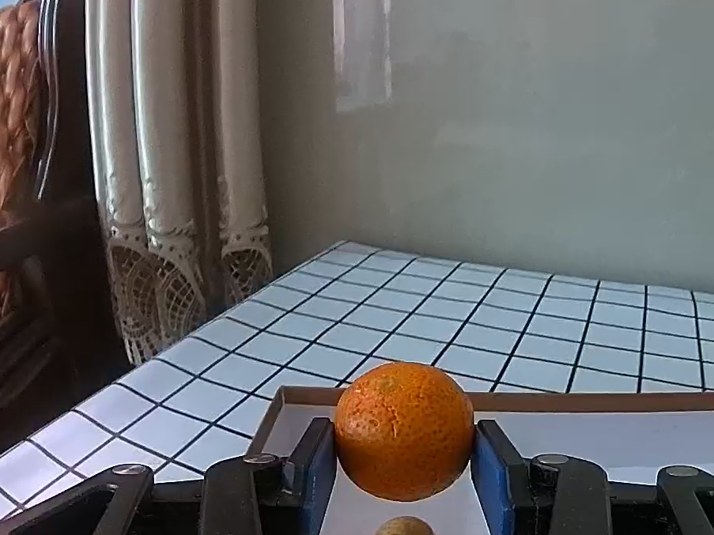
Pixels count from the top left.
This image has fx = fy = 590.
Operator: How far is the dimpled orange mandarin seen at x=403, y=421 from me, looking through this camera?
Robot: About 14.1 centimeters from the camera.
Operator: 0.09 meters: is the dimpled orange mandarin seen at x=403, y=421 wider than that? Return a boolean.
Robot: False
